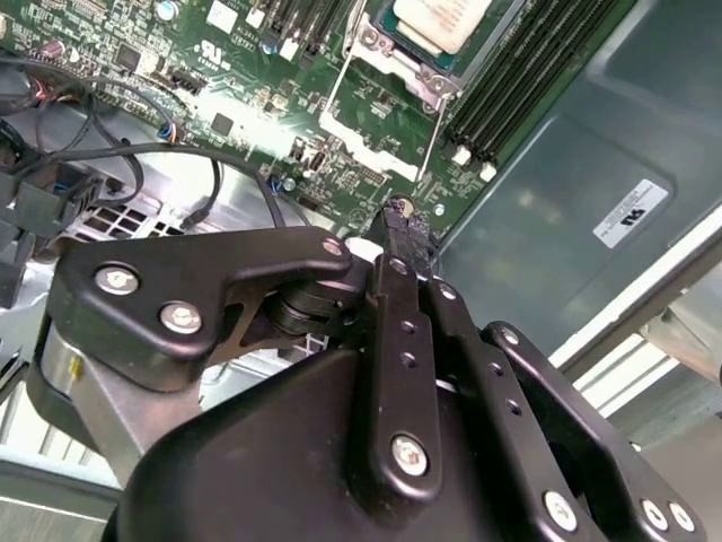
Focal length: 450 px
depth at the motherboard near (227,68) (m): 0.25
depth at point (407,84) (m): 0.25
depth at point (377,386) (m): 0.07
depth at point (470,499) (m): 0.07
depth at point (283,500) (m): 0.06
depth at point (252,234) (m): 0.10
